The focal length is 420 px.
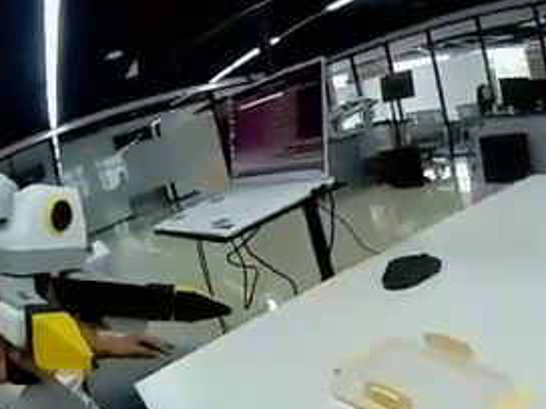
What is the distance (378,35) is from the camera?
5.147 m

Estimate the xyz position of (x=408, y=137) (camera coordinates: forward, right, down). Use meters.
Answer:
(4.944, 1.614, -0.851)

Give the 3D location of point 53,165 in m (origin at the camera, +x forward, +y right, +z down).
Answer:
(4.804, -2.768, -0.574)

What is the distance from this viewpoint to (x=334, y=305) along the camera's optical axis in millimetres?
615

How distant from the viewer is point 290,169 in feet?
2.889

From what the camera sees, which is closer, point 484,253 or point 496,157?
point 484,253

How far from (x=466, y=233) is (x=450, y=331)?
0.364 m

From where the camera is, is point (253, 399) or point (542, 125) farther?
point (542, 125)

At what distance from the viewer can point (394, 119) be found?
491.0cm

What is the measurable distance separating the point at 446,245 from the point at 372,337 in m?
0.318

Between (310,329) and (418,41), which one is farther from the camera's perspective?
(418,41)

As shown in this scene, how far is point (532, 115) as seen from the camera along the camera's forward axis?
3.549 metres

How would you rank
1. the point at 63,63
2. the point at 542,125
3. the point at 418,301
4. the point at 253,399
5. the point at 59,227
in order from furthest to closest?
the point at 63,63, the point at 542,125, the point at 418,301, the point at 253,399, the point at 59,227

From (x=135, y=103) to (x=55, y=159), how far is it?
1.206 m

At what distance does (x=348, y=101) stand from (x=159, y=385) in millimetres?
5271

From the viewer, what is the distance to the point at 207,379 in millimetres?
508

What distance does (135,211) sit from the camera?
5.050 m

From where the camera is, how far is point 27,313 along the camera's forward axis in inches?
8.03

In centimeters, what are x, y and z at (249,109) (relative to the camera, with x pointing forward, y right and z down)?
(99.2, -5.9, -22.6)

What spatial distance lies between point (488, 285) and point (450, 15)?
5.129m

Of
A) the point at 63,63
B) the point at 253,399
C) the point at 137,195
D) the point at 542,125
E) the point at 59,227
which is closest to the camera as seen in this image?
the point at 59,227

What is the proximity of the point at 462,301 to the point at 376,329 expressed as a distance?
12.4 cm

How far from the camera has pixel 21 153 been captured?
466.9cm
